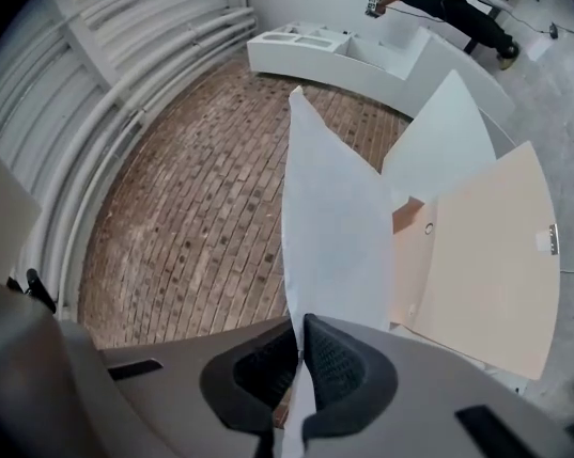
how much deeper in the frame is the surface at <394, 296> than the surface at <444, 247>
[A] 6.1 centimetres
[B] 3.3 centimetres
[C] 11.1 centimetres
C
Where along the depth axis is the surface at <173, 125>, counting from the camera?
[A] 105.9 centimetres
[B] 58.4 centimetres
A
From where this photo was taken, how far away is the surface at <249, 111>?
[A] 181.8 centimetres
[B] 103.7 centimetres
B
